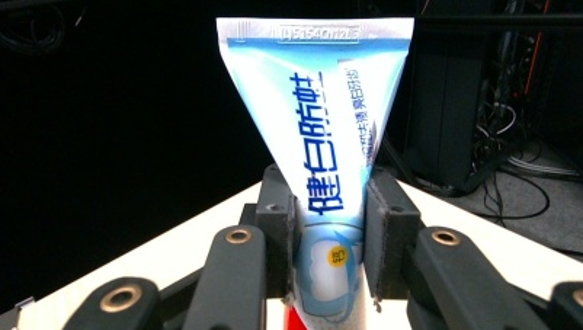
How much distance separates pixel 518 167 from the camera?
1.431m

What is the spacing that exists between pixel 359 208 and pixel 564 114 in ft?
5.400

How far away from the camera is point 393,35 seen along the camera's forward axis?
0.086 m

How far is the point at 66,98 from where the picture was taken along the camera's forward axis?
33.08 inches

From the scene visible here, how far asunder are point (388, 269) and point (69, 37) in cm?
99.3

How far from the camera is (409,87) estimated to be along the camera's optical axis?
1.292 meters

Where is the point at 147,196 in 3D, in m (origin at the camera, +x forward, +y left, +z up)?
(1.070, 0.487, -0.108)

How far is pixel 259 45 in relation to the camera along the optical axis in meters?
0.083

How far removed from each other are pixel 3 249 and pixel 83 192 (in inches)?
9.42

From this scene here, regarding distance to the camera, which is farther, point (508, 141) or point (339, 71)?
point (508, 141)

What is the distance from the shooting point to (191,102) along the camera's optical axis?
3.363ft

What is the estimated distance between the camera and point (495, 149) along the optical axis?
1.378 meters

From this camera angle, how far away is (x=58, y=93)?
82.8cm

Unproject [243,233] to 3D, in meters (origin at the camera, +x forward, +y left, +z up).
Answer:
(0.070, 0.011, -0.015)

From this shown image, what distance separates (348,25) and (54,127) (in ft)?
3.309

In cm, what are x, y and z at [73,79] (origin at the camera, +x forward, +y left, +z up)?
(83.2, 57.8, 22.7)

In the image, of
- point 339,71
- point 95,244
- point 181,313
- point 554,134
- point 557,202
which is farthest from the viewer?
point 554,134

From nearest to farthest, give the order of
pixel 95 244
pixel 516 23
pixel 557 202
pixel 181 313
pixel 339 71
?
pixel 181 313, pixel 339 71, pixel 516 23, pixel 95 244, pixel 557 202

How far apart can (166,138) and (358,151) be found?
40.96 inches

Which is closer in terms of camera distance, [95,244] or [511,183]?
[95,244]

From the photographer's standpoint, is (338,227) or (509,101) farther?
(509,101)

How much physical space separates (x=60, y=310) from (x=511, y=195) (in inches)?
60.08

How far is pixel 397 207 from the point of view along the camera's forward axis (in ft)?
0.237
